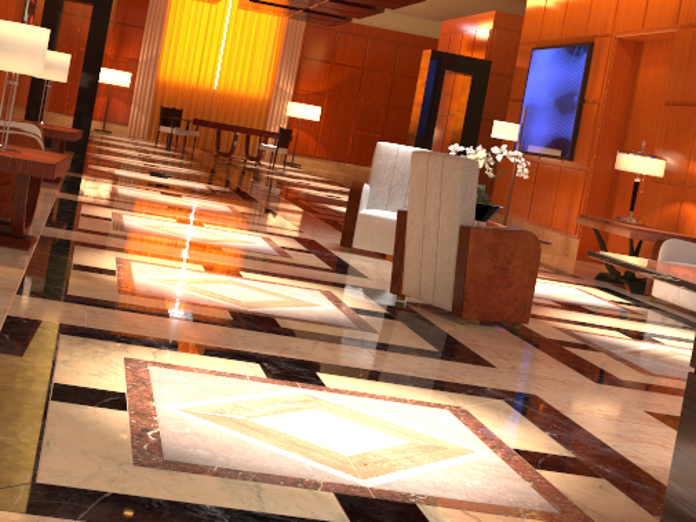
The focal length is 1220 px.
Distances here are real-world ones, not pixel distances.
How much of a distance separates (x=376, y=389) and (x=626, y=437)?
0.99 meters

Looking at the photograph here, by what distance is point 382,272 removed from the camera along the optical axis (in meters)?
9.29

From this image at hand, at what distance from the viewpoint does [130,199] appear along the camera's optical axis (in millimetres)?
11596

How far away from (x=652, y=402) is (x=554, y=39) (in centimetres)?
1095

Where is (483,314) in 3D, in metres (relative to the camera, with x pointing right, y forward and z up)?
(0.78, 7.26, -0.31)

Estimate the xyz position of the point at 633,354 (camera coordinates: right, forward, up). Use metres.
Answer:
(1.66, 7.35, -0.54)

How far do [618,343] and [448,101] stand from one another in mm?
15459

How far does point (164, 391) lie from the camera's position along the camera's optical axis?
420 centimetres

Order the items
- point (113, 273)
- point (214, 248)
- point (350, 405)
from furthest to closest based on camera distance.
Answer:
point (214, 248)
point (113, 273)
point (350, 405)

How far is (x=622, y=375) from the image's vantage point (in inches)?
255

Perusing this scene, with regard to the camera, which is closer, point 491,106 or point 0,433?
point 0,433

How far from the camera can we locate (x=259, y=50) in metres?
29.6

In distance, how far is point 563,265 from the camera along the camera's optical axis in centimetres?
1333

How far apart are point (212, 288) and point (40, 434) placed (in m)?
3.40

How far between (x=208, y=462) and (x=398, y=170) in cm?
731

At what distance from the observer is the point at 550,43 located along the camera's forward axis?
1617 cm

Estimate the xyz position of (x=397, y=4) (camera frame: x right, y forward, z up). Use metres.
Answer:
(0.84, 20.42, 4.32)

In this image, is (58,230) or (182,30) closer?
(58,230)

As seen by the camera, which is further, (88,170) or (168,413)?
(88,170)

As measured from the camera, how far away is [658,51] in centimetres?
1391

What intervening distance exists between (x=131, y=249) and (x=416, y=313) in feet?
6.19

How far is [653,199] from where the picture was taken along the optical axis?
12702mm

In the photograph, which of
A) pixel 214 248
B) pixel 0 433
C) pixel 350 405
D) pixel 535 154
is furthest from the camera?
pixel 535 154
